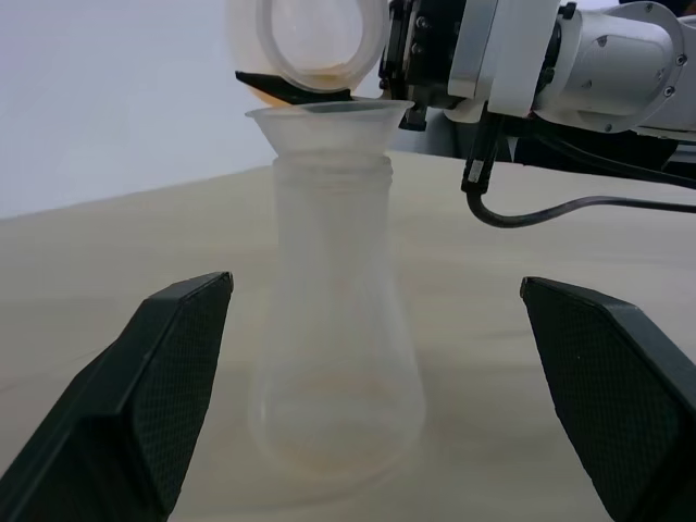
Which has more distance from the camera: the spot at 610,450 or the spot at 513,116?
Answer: spot at 513,116
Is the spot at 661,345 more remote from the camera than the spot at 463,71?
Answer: No
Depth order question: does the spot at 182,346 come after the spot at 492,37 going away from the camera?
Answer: No
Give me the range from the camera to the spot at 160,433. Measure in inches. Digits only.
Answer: 2.5
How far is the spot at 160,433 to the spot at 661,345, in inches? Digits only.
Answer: 3.1
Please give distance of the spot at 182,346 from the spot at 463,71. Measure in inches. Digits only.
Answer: 5.9
